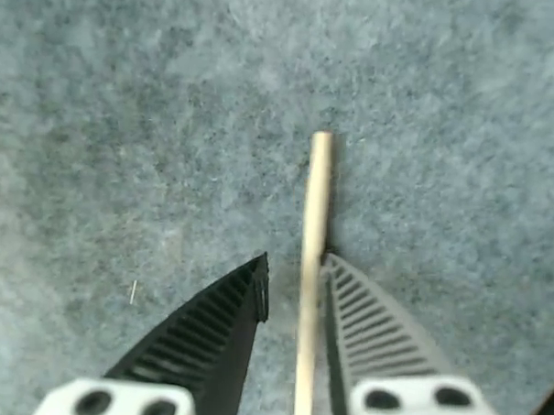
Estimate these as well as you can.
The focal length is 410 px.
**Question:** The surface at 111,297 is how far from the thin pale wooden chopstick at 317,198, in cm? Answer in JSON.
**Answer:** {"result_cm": 7.2}

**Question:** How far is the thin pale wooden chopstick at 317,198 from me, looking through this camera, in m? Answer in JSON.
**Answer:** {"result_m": 0.115}

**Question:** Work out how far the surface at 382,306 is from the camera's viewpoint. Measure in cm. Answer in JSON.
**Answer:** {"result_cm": 10.2}

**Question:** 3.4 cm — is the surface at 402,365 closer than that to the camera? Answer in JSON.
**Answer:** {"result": false}

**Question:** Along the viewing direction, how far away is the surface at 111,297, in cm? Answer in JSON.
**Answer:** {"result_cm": 13.1}

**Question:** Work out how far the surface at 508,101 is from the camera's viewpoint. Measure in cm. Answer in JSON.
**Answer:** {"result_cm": 10.3}

